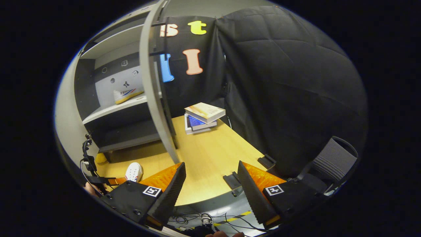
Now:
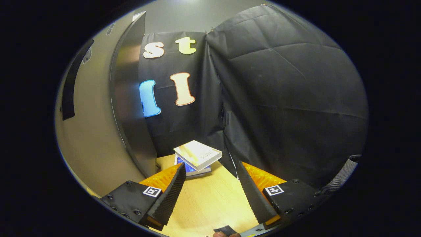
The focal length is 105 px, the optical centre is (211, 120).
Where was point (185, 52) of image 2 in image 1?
[196, 33]
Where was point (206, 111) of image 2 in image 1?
[211, 81]
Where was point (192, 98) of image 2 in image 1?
[201, 70]
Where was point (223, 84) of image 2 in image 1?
[228, 61]
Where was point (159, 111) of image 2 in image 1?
[172, 78]
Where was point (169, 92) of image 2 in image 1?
[181, 63]
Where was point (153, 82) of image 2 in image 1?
[168, 55]
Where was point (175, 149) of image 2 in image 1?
[186, 108]
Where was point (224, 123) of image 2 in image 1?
[225, 91]
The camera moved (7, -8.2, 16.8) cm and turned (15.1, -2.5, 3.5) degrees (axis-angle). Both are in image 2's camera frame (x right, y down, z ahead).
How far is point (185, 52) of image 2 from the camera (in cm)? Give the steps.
Match in image 1: (196, 33)
Lens distortion: too large to triangulate
Estimated depth ≈ 73.7 cm
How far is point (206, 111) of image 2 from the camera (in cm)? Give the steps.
Match in image 1: (211, 81)
Lens distortion: too large to triangulate
Estimated depth ≈ 87.8 cm
